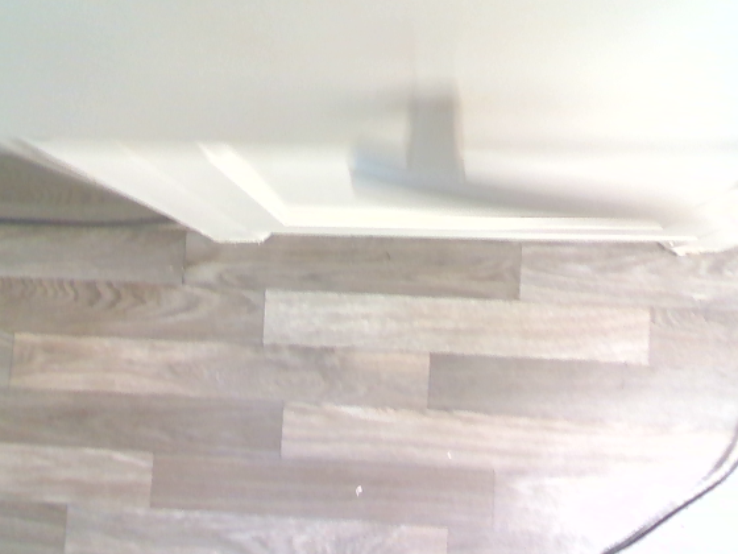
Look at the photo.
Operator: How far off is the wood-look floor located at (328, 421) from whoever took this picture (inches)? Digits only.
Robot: 36.9
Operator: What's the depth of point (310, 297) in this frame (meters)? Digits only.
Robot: 0.943
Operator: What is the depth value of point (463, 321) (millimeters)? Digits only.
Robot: 934
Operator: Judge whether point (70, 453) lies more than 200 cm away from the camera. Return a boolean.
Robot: false
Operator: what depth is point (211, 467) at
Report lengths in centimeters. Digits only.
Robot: 94.3
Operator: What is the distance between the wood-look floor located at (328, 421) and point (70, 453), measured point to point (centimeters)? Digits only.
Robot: 30.9
